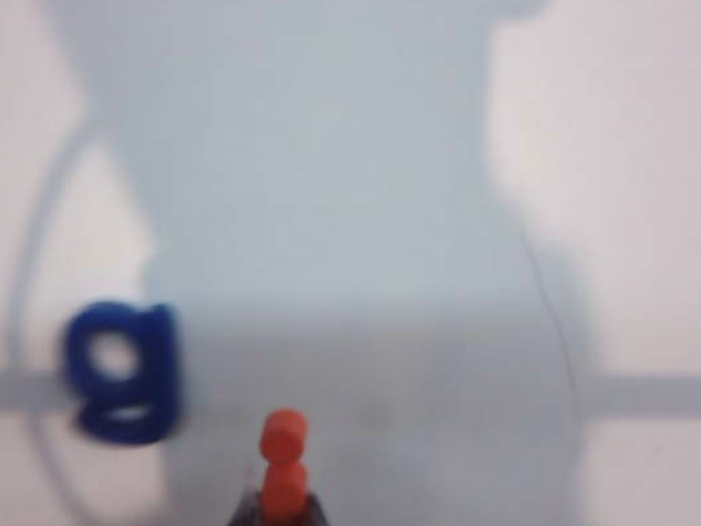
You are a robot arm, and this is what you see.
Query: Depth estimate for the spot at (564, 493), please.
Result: about 5 in
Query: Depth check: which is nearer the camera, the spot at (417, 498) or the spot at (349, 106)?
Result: the spot at (349, 106)
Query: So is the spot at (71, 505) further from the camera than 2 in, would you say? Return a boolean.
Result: true
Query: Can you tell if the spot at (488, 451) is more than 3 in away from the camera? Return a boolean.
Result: true
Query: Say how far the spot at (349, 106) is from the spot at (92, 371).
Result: about 3 in
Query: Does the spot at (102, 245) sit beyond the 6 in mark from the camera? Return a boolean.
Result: false
